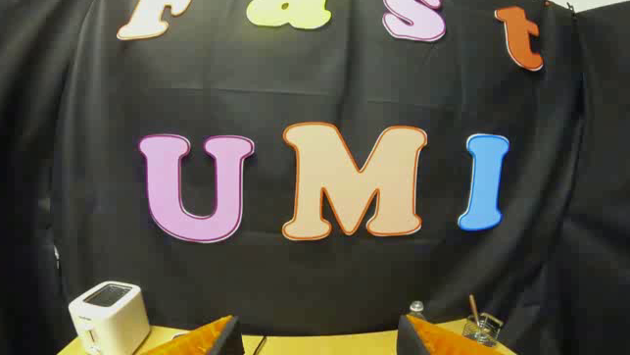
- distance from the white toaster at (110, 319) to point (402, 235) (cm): 67.0
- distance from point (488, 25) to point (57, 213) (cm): 139.9
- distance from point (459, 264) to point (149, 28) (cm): 110.5
